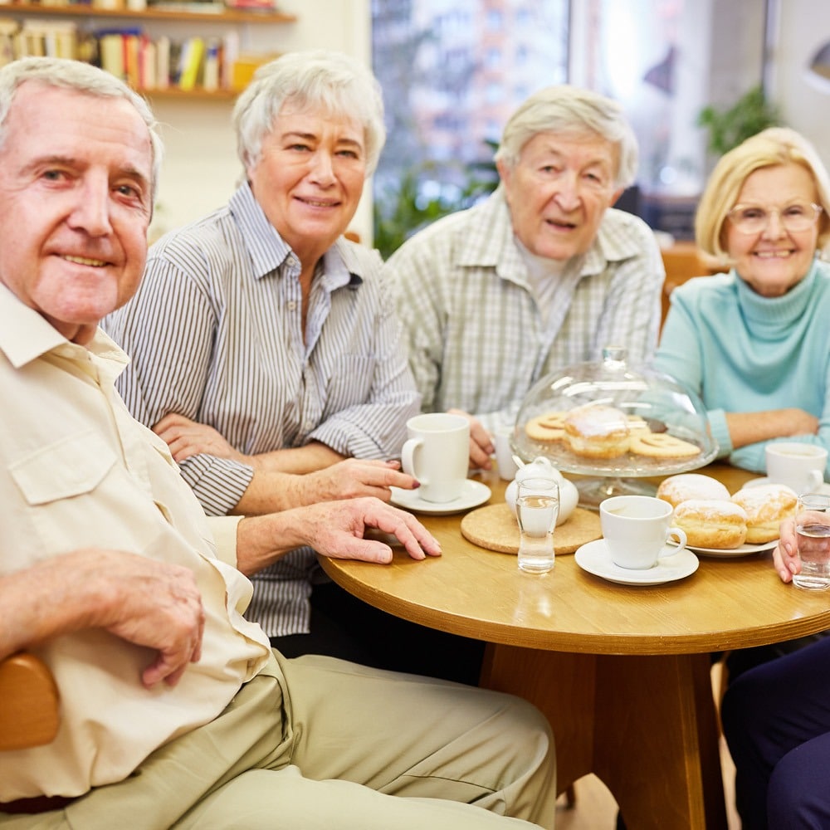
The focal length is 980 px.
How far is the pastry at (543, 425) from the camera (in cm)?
169.7
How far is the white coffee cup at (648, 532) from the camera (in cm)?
131.2
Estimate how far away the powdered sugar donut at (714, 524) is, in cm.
137.7
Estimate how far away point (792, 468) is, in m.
1.59
